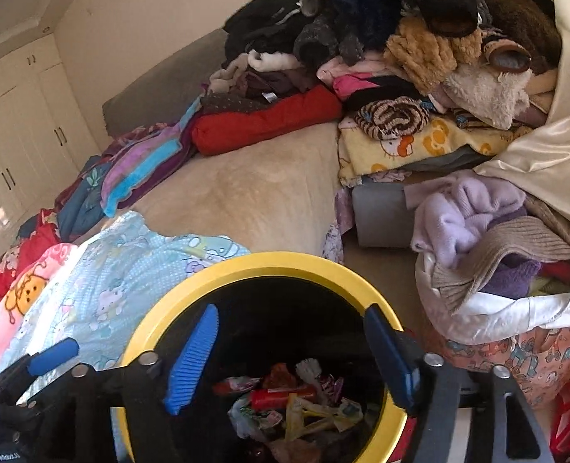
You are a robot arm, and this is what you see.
[request] If you stretched a string from the crumpled yellow-and-white packet at (318, 413) straight to the round yellow-rimmed black bin at (337, 269), how long would it be?
(A) 7.9 in
(B) 11.2 in
[reply] (A)
[request] Need the closer of the crumpled yellow-and-white packet at (318, 413) and the beige bed at (252, 194) to the camera.
(A) the beige bed
(B) the crumpled yellow-and-white packet
[reply] (B)
[request] i need the depth for the round yellow-rimmed black bin at (337, 269)
(A) 4.7 in
(B) 9.4 in
(C) 19.0 in
(D) 2.3 in
[reply] (B)
[request] Find the distance between the point at (256, 54) and the camera.
(A) 16.2 in
(B) 30.0 in
[reply] (B)
[request] Okay, how far behind the point at (396, 123) does the folded red blanket at (268, 121) sit?
(A) 2.9 in
(B) 1.4 in
(C) 5.6 in
(D) 11.1 in
[reply] (C)
[request] Estimate how far from the lens the red wrapper at (283, 395) is.
(A) 44.0 in
(B) 84.6 in
(C) 11.9 in
(D) 22.9 in
[reply] (C)
[request] Depth order question: does the point at (348, 170) come after the point at (282, 404) going away from the camera?
(A) Yes
(B) No
[reply] (A)
